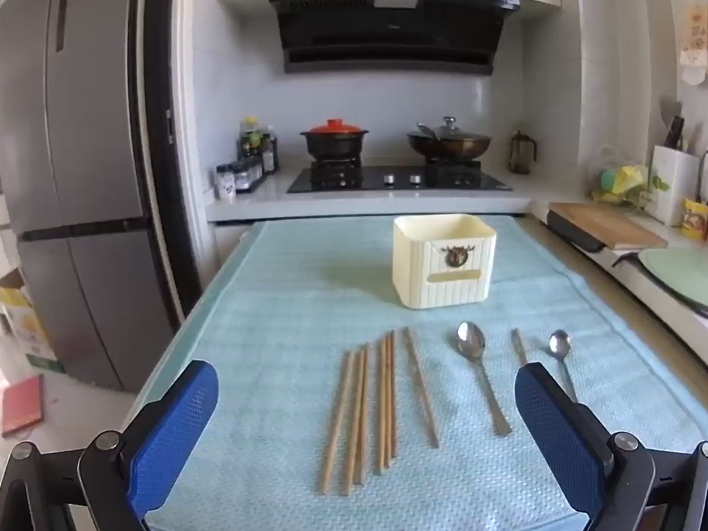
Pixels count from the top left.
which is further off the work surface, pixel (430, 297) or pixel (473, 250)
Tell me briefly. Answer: The one that's higher is pixel (473, 250).
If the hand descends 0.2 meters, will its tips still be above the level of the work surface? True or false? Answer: True.
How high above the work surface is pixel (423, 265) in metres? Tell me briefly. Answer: Measured up from the work surface, pixel (423, 265) is at 0.083 meters.
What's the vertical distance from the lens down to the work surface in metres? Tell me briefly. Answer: The camera is 0.325 meters above the work surface.
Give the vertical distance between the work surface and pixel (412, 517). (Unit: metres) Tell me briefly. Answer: Measured up from the work surface, pixel (412, 517) is at 0.000 meters.
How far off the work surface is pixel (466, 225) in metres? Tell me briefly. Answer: Relative to the work surface, the height of pixel (466, 225) is 0.107 meters.
